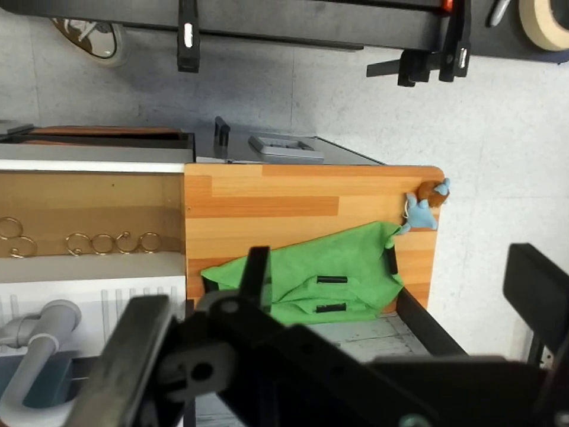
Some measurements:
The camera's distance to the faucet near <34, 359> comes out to 51.1 centimetres.
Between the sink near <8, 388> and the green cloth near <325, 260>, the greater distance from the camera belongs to the green cloth.
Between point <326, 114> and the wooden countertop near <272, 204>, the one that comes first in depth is the wooden countertop near <272, 204>.
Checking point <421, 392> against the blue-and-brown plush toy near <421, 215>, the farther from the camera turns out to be the blue-and-brown plush toy near <421, 215>.
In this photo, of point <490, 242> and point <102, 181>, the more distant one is point <490, 242>.
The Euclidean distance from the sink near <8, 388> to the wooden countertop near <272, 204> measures 35.3 centimetres.
